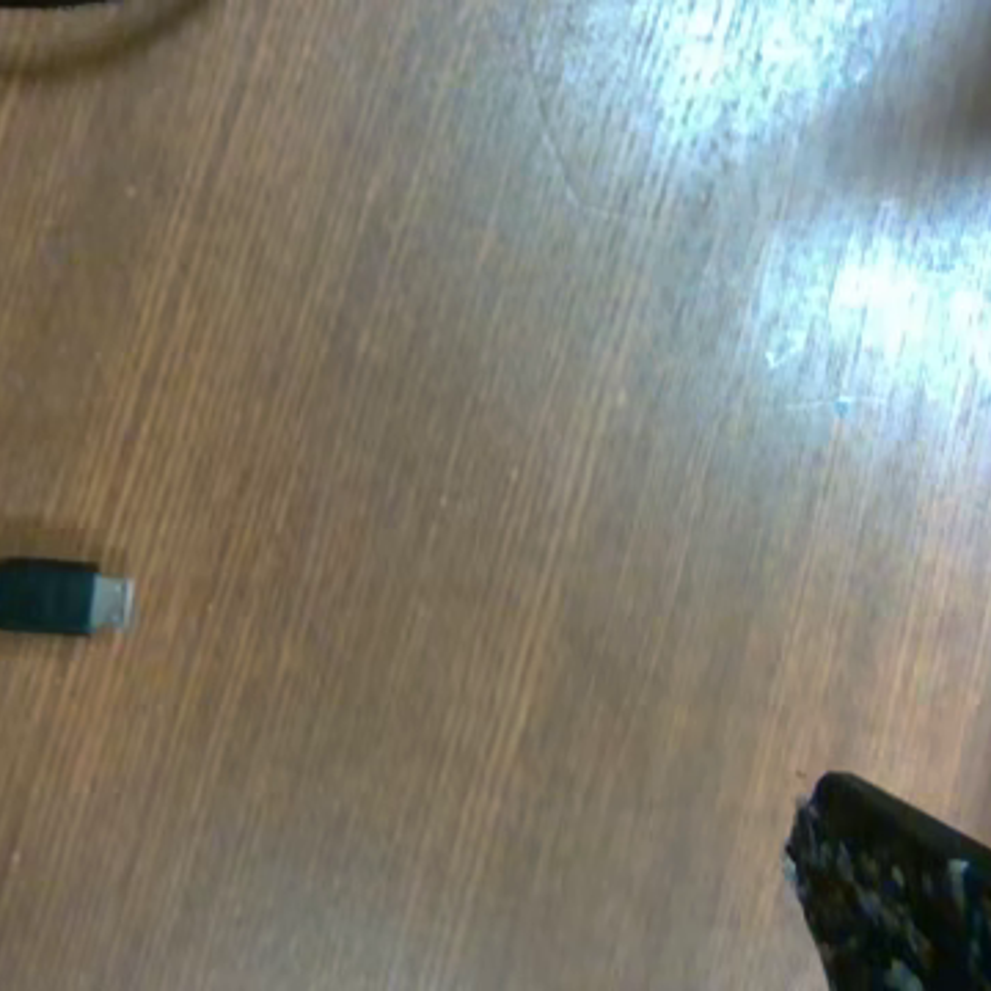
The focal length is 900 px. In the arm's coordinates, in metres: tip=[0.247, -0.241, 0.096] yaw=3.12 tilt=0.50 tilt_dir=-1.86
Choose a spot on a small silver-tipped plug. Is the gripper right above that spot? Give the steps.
Small silver-tipped plug: pixel (34, 598)
Spot straight below the gripper: (318, 656)
Gap right in the image ≈ -0.060 m
Gap up in the image ≈ 0.014 m
Image right, in the arm's axes = (cos(yaw), sin(yaw)) = (cos(3.12), sin(3.12)) = (-1.000, 0.022)
Image up, in the arm's axes = (-sin(yaw), cos(yaw)) = (-0.022, -1.000)
Move = gap right * image right + gap up * image up = -0.060 * (-1.000, 0.022) + 0.014 * (-0.022, -1.000) = (0.060, -0.015) m
New position = tip + move = (0.247, -0.241) + (0.060, -0.015) = (0.307, -0.256) m
Length of the move = sqrt(0.060^2 + (-0.015)^2) = 0.062 m
Lined up (within 0.02 m)? 0.062 >= 0.02, so no
